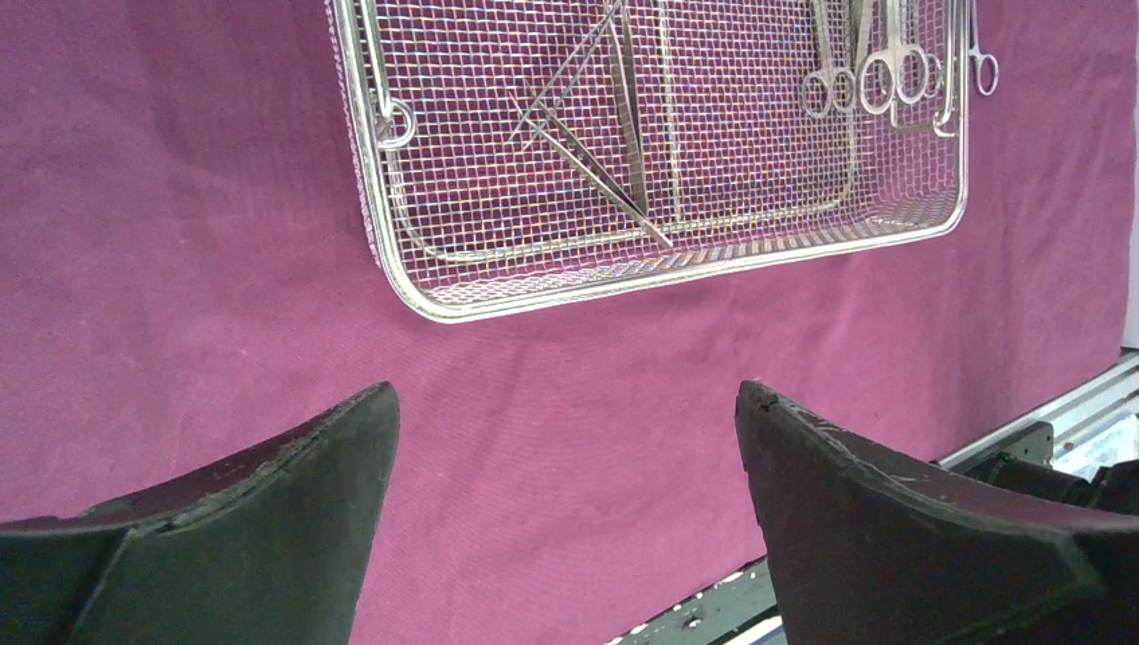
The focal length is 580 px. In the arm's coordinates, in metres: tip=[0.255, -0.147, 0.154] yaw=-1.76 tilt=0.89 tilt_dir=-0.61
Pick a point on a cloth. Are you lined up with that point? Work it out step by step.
Cloth: pixel (207, 316)
Spot straight below the gripper: (432, 337)
Offset right in the image ≈ -0.092 m
Offset up in the image ≈ 0.014 m
Image right, in the arm's axes = (cos(yaw), sin(yaw)) = (cos(-1.76), sin(-1.76)) = (-0.188, -0.982)
Image up, in the arm's axes = (-sin(yaw), cos(yaw)) = (0.982, -0.188)
Move = offset right × image right + offset up × image up = -0.092 × (-0.188, -0.982) + 0.014 × (0.982, -0.188) = (0.031, 0.088) m
New position = tip + move = (0.255, -0.147) + (0.031, 0.088) = (0.286, -0.059) m
Length of the move = √(0.031² + 0.088²) = 0.093 m
Lined up (within 0.02 m)? 0.093 ≥ 0.02, so no
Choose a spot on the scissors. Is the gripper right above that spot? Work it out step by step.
Scissors: pixel (888, 59)
Spot straight below the gripper: (432, 337)
Offset right in the image ≈ 0.312 m
Offset up in the image ≈ 0.176 m
Image right, in the arm's axes = (cos(yaw), sin(yaw)) = (cos(-1.76), sin(-1.76)) = (-0.188, -0.982)
Image up, in the arm's axes = (-sin(yaw), cos(yaw)) = (0.982, -0.188)
Move = offset right × image right + offset up × image up = 0.312 × (-0.188, -0.982) + 0.176 × (0.982, -0.188) = (0.114, -0.339) m
New position = tip + move = (0.255, -0.147) + (0.114, -0.339) = (0.369, -0.486) m
Length of the move = √(0.114² + (-0.339)²) = 0.358 m
Lined up (within 0.02 m)? 0.358 ≥ 0.02, so no
